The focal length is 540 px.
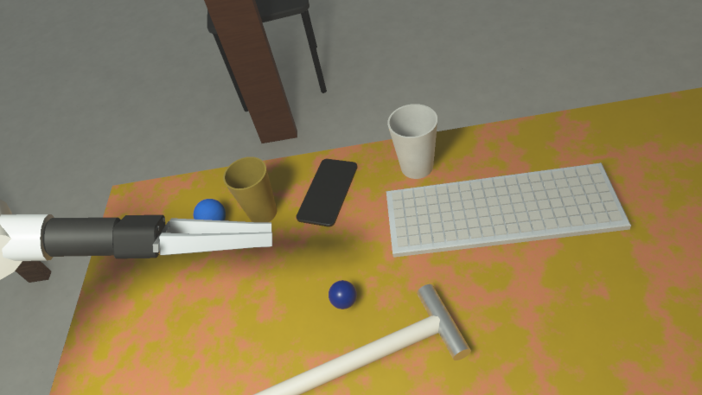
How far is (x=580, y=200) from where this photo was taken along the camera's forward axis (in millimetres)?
848

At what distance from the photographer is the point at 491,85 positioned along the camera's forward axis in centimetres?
239.1

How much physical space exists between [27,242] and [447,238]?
567 millimetres

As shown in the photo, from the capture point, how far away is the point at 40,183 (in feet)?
8.086

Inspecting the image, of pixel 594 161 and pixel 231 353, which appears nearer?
pixel 231 353

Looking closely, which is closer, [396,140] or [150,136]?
[396,140]

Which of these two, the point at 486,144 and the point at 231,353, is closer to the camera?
the point at 231,353

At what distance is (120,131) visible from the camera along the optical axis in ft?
8.581

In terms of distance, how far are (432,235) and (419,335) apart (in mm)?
174

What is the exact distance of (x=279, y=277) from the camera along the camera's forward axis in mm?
866

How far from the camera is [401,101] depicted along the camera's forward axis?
241.9 centimetres

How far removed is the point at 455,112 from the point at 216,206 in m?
1.595

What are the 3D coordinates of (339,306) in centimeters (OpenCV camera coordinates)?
(-1.7, 16.0, 78.8)

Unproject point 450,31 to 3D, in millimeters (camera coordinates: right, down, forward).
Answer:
(502, -834, 2696)

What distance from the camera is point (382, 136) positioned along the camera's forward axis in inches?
90.29

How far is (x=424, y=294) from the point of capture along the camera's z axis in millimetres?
779

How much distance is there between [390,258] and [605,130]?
1.487ft
